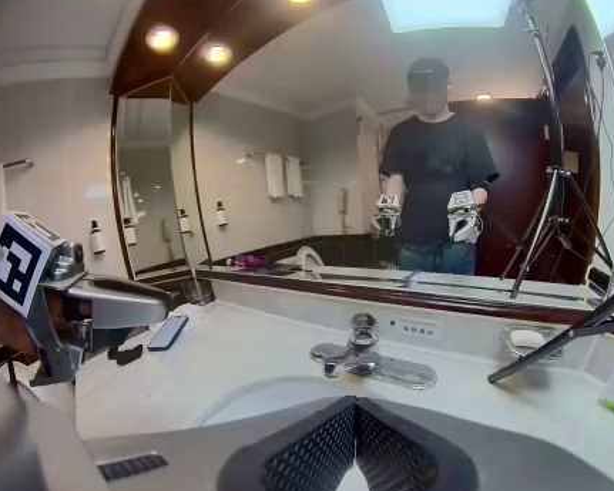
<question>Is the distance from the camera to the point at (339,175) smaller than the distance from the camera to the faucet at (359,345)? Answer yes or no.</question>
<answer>No</answer>
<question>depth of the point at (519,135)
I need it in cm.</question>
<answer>100.8 cm</answer>
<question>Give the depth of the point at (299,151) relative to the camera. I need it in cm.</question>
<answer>209.2 cm</answer>
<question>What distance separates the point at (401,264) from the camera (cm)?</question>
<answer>105.0 cm</answer>
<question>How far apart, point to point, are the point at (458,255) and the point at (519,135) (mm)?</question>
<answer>1130 mm</answer>
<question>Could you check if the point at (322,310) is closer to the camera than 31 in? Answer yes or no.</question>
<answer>Yes</answer>
